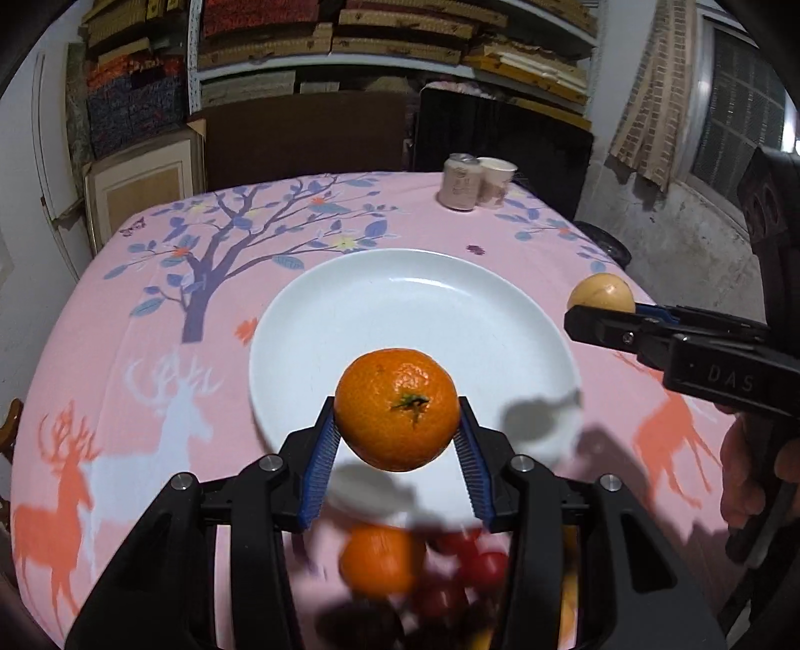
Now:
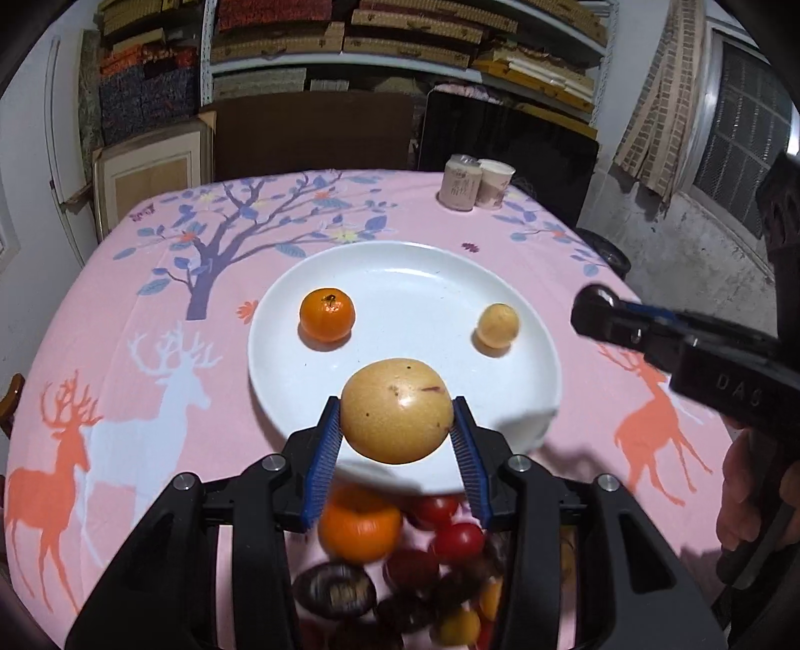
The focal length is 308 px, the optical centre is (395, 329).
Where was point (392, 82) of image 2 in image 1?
[383, 81]
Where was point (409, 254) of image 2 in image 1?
[414, 261]
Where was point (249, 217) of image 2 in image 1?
[243, 227]
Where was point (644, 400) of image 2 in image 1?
[658, 402]
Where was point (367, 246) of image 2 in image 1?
[370, 254]
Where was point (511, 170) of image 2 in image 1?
[513, 167]
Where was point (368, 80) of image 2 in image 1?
[359, 80]
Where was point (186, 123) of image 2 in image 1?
[176, 132]
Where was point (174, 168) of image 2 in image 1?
[165, 179]
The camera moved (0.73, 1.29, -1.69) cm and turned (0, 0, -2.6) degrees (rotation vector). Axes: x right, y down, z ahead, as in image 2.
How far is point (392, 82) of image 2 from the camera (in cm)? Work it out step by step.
In image 1: (383, 81)
Lens distortion: too large to triangulate
Depth by eye ≈ 102.0 cm
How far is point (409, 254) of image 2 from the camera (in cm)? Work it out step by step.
In image 1: (414, 261)
Lens distortion: small
Without the rotation = (414, 261) rotated by (0, 0, 2.6) degrees = (417, 262)
Shift in x = 417 - 409 = 8 px, too small to triangulate
Depth by eye ≈ 33.1 cm
